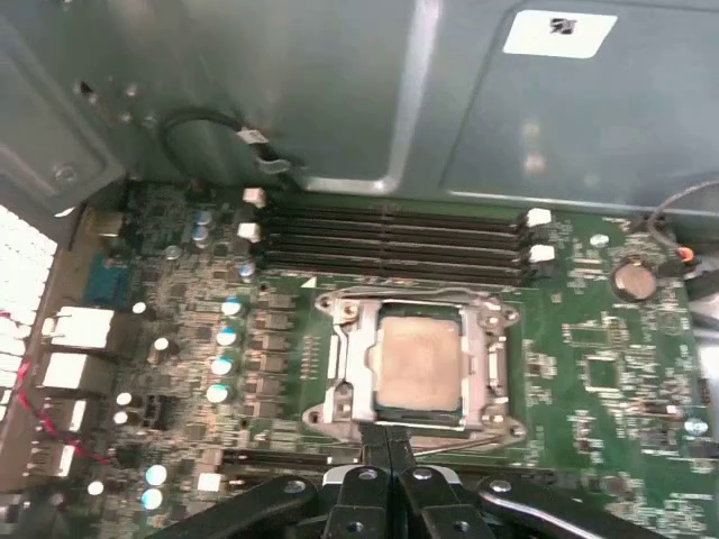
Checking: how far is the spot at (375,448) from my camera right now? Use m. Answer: 0.137 m, roughly.
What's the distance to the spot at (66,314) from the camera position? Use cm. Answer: That's 18.9 cm.
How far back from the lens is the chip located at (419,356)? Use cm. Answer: Roughly 21.0 cm from the viewpoint.
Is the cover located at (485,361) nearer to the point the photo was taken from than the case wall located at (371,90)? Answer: no
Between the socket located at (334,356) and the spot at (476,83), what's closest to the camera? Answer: Pretty sure it's the spot at (476,83).
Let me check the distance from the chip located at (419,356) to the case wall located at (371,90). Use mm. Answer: The distance is about 119 mm.
